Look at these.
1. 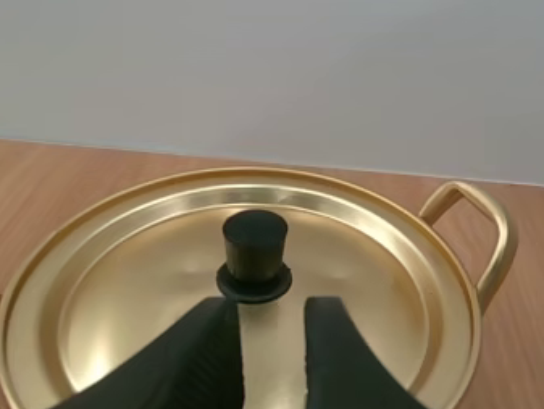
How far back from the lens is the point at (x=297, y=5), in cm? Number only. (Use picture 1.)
38.0
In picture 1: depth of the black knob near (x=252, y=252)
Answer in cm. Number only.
21.3
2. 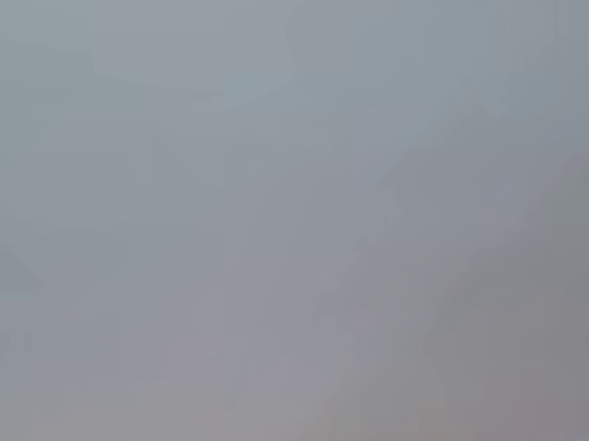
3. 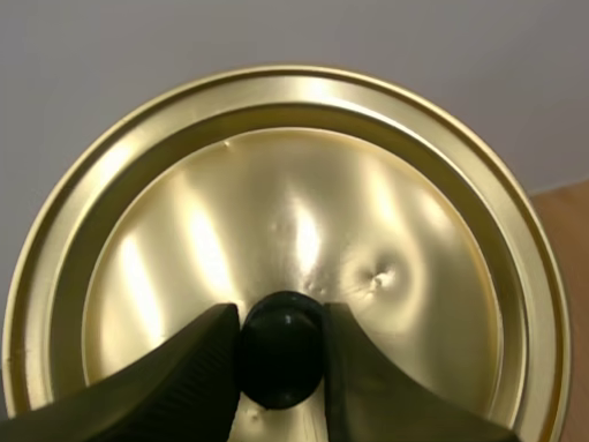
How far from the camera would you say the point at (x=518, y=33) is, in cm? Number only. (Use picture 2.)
37.4
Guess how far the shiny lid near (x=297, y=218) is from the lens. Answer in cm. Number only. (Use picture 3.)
14.6
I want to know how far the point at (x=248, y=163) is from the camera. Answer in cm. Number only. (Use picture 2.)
40.5
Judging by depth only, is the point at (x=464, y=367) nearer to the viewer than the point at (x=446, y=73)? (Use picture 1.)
Yes
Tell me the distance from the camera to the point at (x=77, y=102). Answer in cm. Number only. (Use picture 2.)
39.7
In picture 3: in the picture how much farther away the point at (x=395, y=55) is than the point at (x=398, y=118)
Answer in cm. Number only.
13.6
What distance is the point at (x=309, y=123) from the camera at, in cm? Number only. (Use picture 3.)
14.7
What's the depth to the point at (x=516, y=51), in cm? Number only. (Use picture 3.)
28.4
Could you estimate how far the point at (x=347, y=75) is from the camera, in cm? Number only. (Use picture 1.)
40.3
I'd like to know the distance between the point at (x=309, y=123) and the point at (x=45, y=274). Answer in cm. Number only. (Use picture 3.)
9.3
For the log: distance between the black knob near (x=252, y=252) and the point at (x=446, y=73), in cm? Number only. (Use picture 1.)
23.9
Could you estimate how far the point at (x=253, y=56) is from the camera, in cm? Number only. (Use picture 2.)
38.4
